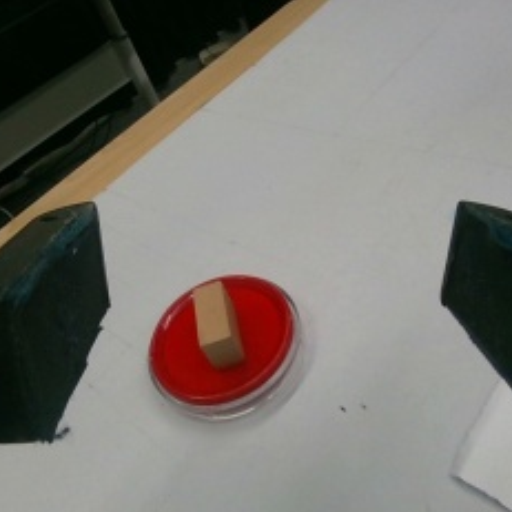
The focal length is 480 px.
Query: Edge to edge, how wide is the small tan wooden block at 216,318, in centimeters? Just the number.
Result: 1.7
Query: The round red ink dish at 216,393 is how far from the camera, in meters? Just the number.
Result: 0.220
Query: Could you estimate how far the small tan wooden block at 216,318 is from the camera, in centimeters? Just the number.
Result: 22.1
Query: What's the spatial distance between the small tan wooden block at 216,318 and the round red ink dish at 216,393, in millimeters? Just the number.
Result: 34
